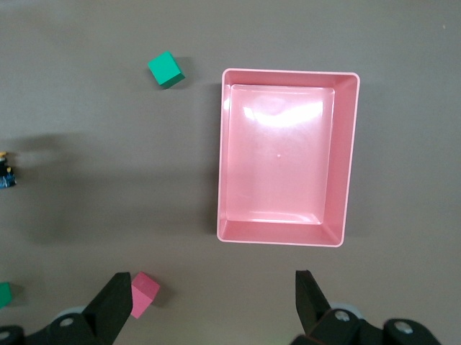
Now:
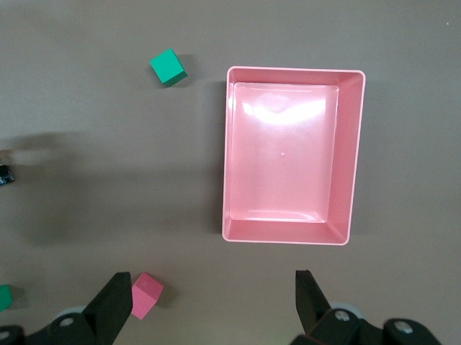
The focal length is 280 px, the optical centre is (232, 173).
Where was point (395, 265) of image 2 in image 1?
[392, 268]
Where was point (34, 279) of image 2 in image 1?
[33, 277]
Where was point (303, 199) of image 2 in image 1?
[299, 201]
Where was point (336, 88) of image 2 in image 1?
[332, 90]
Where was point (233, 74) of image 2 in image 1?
[229, 76]
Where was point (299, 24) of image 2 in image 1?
[295, 27]
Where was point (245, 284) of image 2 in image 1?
[241, 285]
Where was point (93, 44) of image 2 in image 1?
[92, 46]
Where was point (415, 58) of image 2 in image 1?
[411, 61]
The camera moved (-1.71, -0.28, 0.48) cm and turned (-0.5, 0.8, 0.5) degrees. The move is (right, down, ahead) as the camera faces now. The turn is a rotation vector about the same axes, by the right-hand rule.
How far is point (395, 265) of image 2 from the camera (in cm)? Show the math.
In image 1: (392, 268)
Lens distortion: small
Corrected for the turn = (392, 268) rotated by (0.5, -0.8, -0.5) degrees = (387, 263)
Shift in x = 387 − 395 = -8 px, too small to triangulate
Estimated depth ≈ 63.5 cm
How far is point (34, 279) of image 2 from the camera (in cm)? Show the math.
In image 1: (33, 277)
Lens distortion: small
Corrected for the turn = (33, 277) rotated by (0.5, -0.8, -0.5) degrees = (29, 277)
Shift in x = 29 − 34 = -5 px, too small to triangulate
Estimated depth ≈ 65.9 cm
